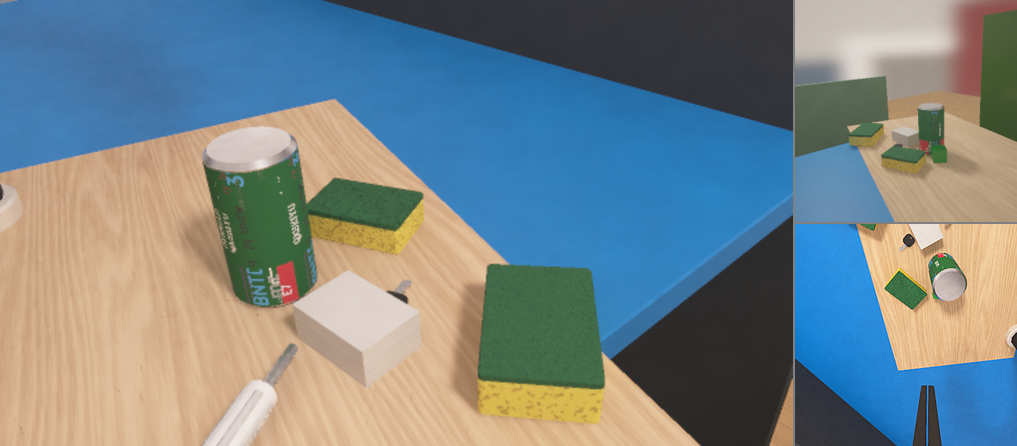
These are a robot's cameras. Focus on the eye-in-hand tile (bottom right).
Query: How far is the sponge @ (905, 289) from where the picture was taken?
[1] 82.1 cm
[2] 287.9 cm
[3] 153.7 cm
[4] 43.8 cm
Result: 4
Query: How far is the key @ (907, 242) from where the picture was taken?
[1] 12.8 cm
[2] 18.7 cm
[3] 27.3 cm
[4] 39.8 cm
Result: 4
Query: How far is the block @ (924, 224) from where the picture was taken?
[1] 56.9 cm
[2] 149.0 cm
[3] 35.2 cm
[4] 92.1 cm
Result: 3
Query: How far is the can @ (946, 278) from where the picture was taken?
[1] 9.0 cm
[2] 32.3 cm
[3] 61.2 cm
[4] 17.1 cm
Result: 2
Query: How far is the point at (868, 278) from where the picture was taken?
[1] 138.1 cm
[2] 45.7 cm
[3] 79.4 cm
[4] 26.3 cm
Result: 2
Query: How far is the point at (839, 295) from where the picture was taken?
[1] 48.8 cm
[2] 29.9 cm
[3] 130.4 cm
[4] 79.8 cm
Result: 1
